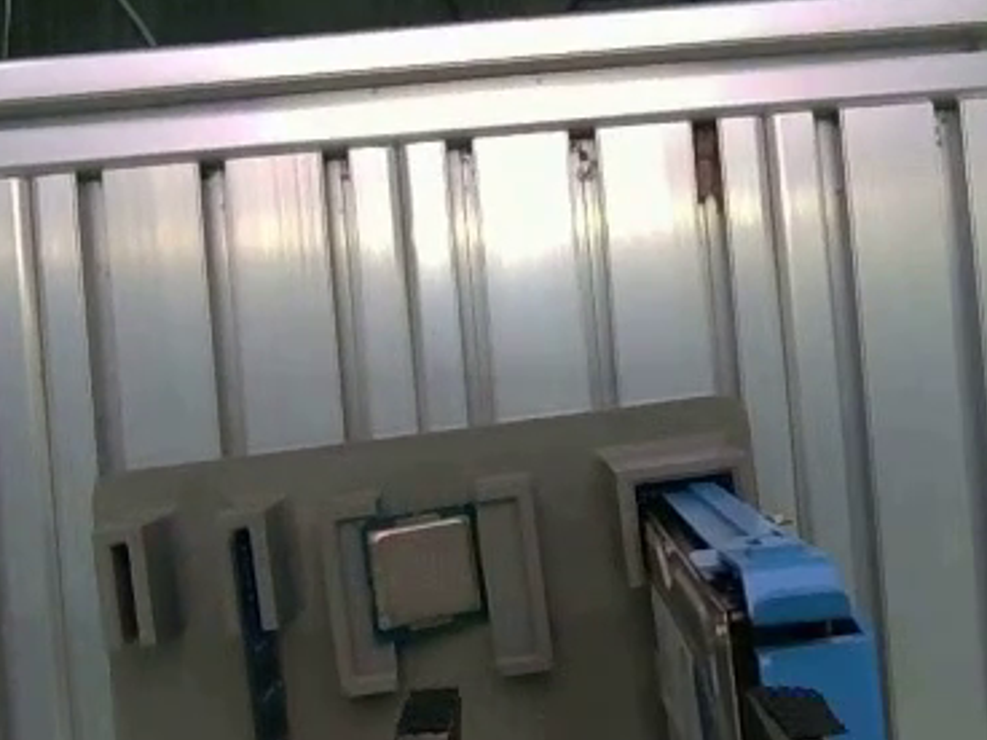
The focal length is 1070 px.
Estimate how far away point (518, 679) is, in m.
0.330
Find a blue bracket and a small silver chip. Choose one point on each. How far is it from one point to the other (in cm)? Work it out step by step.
Blue bracket: pixel (816, 644), depth ~ 18.3 cm
Small silver chip: pixel (422, 564), depth ~ 32.2 cm
Difference in the image plane ~ 8.5 cm
Depth difference = 32.2 - 18.3 = 13.9 cm
Total distance = sqrt(difference in the image plane**2 + depth difference**2) = sqrt(8.5**2 + 13.9**2) = 16.3 cm
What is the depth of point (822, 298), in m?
0.346
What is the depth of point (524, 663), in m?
0.321
